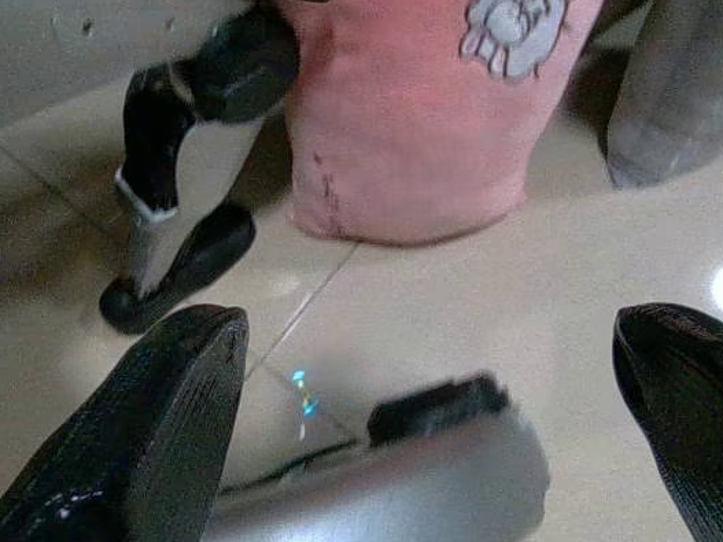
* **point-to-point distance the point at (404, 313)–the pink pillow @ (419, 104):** 26.8 cm.
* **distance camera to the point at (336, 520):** 16.2 cm.
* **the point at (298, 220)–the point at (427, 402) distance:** 39.4 cm.
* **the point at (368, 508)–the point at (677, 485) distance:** 10.6 cm.
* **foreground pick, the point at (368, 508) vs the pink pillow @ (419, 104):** The point at (368, 508).
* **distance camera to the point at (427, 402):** 26.3 cm.
